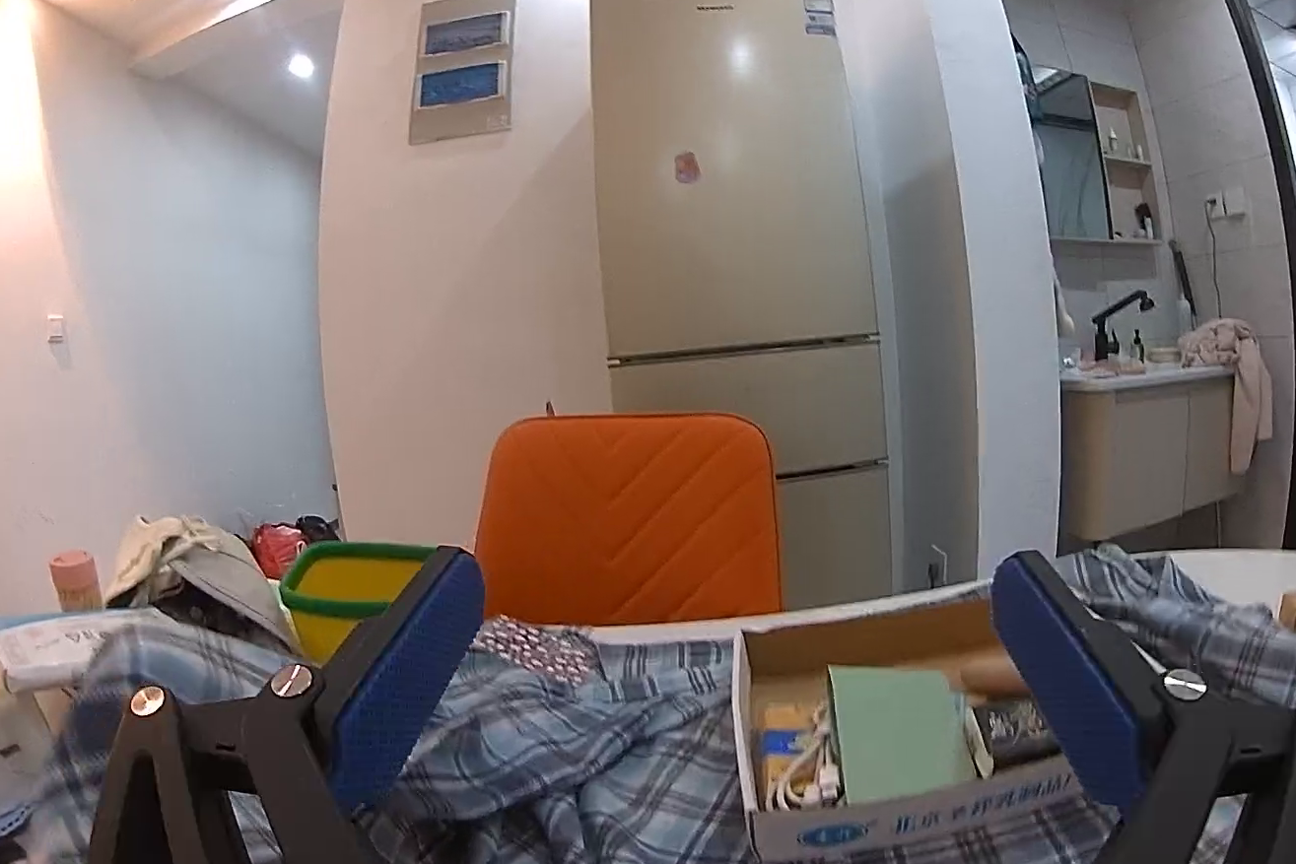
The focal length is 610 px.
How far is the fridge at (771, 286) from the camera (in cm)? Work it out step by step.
True span: about 51.5 cm
Endpoints: (605, 302), (871, 277)
Span in pixels = sqrt((871 - 605)^2 + (302 - 277)^2) = 267 px
Distance from the camera = focal length * true span / span in pixels = 610 * 51.5 / 267 = 117.7 cm
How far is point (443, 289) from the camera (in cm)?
155.1
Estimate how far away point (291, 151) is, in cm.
267.3
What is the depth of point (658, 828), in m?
0.25
